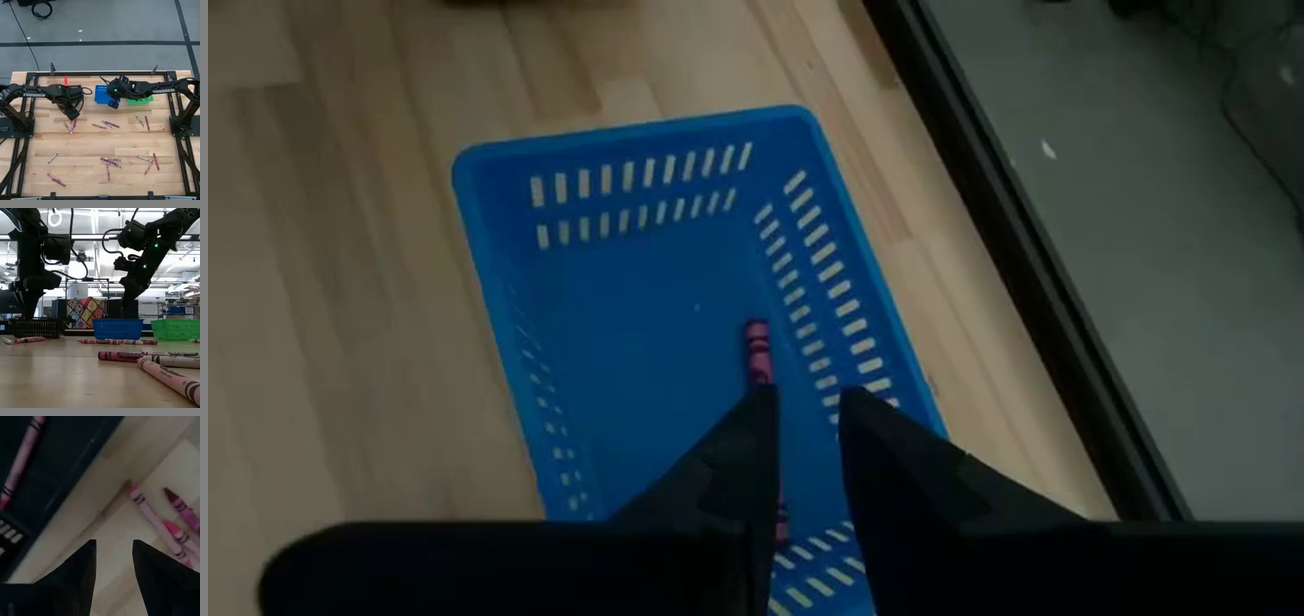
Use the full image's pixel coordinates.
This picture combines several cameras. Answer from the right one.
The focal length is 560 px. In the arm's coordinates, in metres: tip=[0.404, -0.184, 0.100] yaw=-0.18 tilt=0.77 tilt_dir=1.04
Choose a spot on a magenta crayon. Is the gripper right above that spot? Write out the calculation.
Magenta crayon: pixel (756, 349)
Going straight down, the gripper lands at: (698, 457)
Offset right in the picture ≈ 0.017 m
Offset up in the picture ≈ 0.039 m
Picture right, in the arm's axes = (cos(yaw), sin(yaw)) = (cos(-0.18), sin(-0.18)) = (0.984, -0.179)
Picture up, in the arm's axes = (-sin(yaw), cos(yaw)) = (0.179, 0.984)
Move = offset right × picture right + offset up × picture up = 0.017 × (0.984, -0.179) + 0.039 × (0.179, 0.984) = (0.024, 0.035) m
New position = tip + move = (0.404, -0.184) + (0.024, 0.035) = (0.428, -0.149) m
Length of the move = √(0.024² + 0.035²) = 0.042 m
Lined up (within 0.02 m)? 0.042 ≥ 0.02, so no
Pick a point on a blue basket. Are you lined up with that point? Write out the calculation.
Blue basket: pixel (636, 325)
Going straight down, the gripper lands at: (698, 457)
Offset right in the picture ≈ -0.026 m
Offset up in the picture ≈ 0.045 m
Picture right, in the arm's axes = (cos(yaw), sin(yaw)) = (cos(-0.18), sin(-0.18)) = (0.984, -0.179)
Picture up, in the arm's axes = (-sin(yaw), cos(yaw)) = (0.179, 0.984)
Move = offset right × picture right + offset up × picture up = -0.026 × (0.984, -0.179) + 0.045 × (0.179, 0.984) = (-0.018, 0.049) m
New position = tip + move = (0.404, -0.184) + (-0.018, 0.049) = (0.386, -0.135) m
Length of the move = √((-0.018)² + 0.049²) = 0.052 m
Lined up (within 0.02 m)? 0.052 ≥ 0.02, so no
